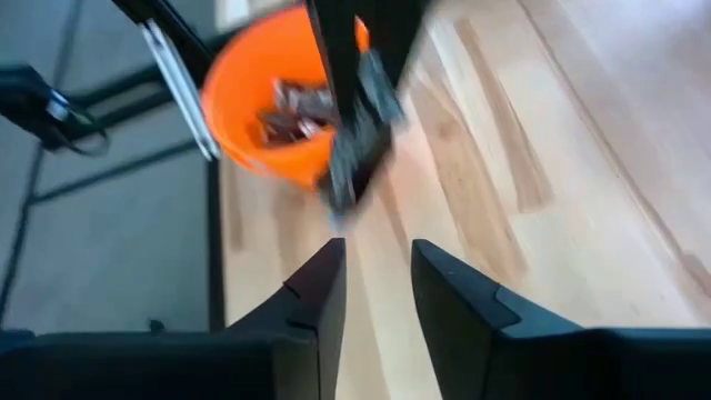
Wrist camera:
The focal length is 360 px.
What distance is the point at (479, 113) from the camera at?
It's roughly 35.1 centimetres from the lens.
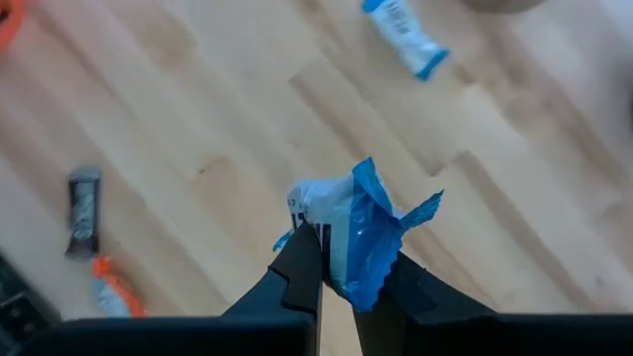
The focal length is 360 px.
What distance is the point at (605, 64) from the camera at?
It's roughly 33.9 centimetres from the lens.
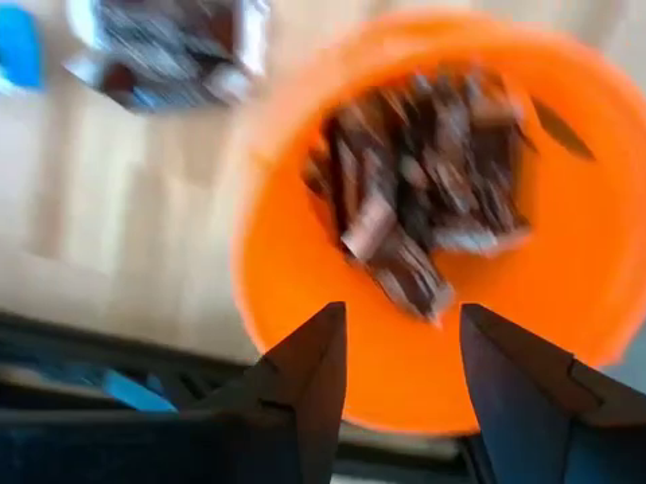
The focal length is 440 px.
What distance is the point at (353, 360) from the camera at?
It's roughly 17.7 centimetres from the lens.
